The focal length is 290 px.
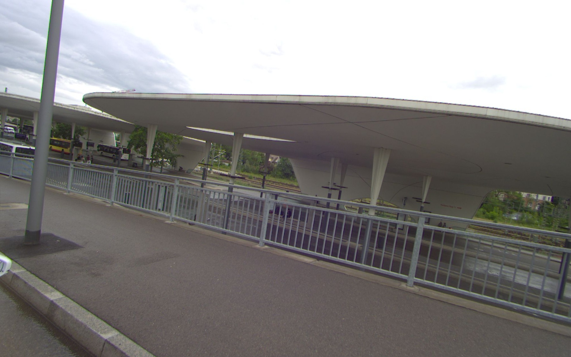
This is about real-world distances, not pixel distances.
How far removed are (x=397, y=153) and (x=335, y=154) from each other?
374 inches

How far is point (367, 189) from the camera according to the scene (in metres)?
45.5

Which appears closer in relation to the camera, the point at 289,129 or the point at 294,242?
the point at 289,129

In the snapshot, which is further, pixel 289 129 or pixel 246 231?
pixel 246 231

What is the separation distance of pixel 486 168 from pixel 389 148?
5785mm

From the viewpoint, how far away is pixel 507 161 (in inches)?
458

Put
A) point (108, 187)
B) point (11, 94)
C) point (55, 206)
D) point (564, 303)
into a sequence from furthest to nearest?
point (11, 94)
point (564, 303)
point (108, 187)
point (55, 206)

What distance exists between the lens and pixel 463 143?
10540mm

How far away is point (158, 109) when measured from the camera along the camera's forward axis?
671 inches

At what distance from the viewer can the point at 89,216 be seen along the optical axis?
6.31 m

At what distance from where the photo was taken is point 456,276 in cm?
1944

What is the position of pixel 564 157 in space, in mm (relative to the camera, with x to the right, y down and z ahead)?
(9772, -997, 10344)

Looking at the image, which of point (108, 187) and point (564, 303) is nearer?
point (108, 187)

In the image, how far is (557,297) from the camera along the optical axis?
60.3ft

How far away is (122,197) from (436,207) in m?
41.3

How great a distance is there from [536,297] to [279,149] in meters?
22.3

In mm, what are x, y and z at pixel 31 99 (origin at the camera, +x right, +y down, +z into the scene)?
(-26366, -8656, 30244)

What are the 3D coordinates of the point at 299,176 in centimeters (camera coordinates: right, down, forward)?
(226, -162, 5183)

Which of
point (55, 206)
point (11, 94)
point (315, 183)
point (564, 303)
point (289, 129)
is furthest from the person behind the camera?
point (315, 183)

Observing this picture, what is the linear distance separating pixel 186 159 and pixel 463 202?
182 ft

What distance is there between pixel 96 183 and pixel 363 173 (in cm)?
4104

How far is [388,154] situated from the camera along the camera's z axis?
14.0 meters

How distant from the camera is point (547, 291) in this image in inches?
774
